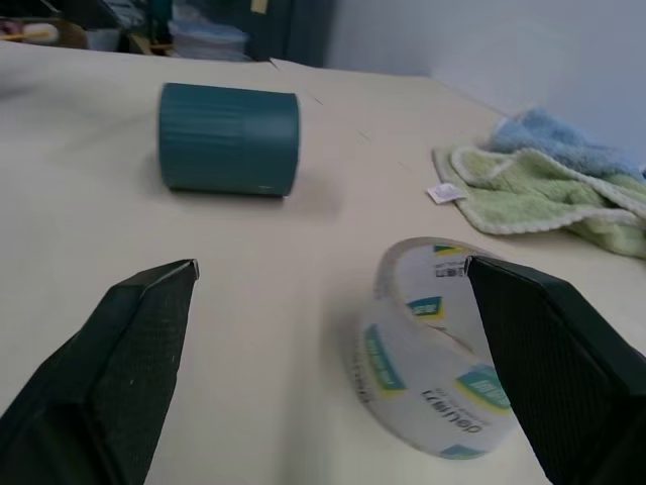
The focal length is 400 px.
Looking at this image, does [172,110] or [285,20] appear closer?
[172,110]

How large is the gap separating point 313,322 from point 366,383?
50 mm

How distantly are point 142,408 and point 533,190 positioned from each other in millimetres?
402

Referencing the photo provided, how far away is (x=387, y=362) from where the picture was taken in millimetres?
168

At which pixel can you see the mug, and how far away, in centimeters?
(229, 139), 26.8 centimeters

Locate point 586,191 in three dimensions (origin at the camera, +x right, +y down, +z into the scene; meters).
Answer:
(0.253, -0.048, 0.370)

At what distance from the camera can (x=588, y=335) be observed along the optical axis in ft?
0.203

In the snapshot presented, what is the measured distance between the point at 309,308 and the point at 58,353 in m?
0.176

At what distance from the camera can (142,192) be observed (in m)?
0.302

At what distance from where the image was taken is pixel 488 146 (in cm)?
49.9

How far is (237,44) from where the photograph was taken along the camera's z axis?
40.02 inches

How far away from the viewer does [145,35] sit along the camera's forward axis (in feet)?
3.371

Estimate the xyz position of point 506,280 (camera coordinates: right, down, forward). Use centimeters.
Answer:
(4.0, 0.8, 8.3)

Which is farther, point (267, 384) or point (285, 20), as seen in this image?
point (285, 20)

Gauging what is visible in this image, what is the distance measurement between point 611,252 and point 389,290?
302 mm

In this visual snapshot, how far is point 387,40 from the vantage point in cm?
87.3

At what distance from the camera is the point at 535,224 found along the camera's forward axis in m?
0.327

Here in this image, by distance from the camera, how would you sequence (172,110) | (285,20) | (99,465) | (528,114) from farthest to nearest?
(285,20)
(528,114)
(172,110)
(99,465)
